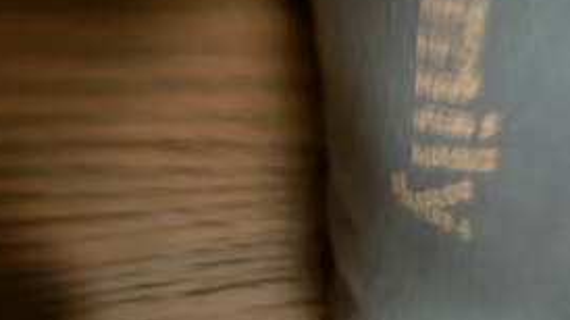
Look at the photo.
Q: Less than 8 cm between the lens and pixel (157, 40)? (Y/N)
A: N
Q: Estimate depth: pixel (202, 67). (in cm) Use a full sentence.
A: Pixel (202, 67) appears at a camera distance of 10.2 cm.
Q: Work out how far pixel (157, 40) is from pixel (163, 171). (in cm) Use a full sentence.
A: The straight-line distance between pixel (157, 40) and pixel (163, 171) is 2.0 cm.
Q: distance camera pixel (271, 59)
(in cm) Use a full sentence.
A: Pixel (271, 59) lies at roughly 10.3 cm from the camera.
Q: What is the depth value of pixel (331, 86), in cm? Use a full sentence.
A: Seen from the camera, pixel (331, 86) lies at a depth of 10.6 cm.
